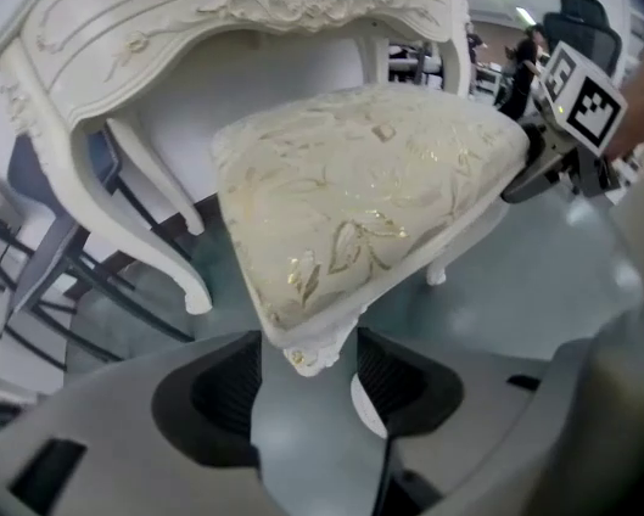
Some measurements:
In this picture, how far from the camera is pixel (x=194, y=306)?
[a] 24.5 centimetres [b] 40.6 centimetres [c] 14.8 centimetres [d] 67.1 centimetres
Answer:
[b]
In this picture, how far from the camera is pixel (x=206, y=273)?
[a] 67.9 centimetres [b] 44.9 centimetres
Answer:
[b]
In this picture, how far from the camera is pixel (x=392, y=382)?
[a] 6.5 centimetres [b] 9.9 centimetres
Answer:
[a]
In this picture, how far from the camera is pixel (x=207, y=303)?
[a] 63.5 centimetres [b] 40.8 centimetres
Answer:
[b]
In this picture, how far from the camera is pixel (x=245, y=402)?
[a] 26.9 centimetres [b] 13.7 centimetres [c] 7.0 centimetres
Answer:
[c]
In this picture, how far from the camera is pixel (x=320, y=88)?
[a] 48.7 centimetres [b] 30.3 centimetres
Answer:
[a]
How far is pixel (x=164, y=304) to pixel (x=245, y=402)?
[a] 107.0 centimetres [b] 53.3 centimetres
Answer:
[b]
